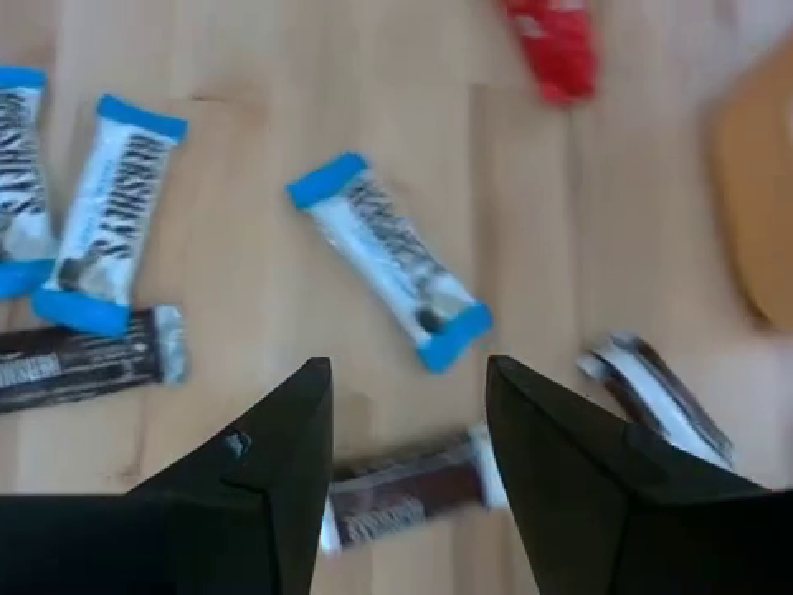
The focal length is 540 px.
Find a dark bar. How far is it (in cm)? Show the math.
Location: (400, 486)
Edges: (394, 448), (415, 527)
Apparent size = √((415 − 394)² + (527 − 448)²) = 82 px
Real size ≈ 2.9 cm
Distance = focal length × real size / apparent size = 540 × 2.9 / 82 = 19.1 cm
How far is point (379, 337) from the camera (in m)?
0.218
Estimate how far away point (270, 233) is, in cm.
22.1
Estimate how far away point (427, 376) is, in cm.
21.7
